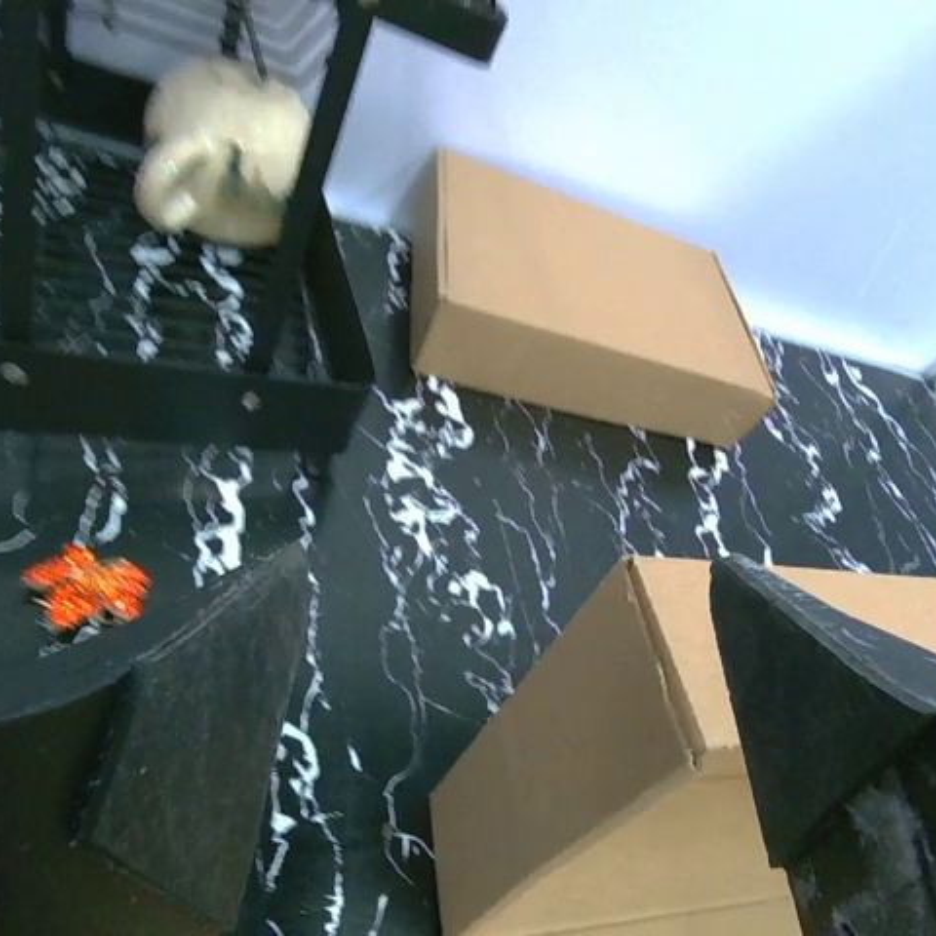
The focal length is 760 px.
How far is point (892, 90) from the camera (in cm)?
60.2
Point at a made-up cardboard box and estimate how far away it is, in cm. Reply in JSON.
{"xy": [560, 303], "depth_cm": 51.1}
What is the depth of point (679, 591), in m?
0.215
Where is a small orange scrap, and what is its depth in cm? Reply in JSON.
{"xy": [82, 589], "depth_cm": 31.9}
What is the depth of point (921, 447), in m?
0.734
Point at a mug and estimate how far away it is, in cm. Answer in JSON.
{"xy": [227, 127], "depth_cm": 43.5}
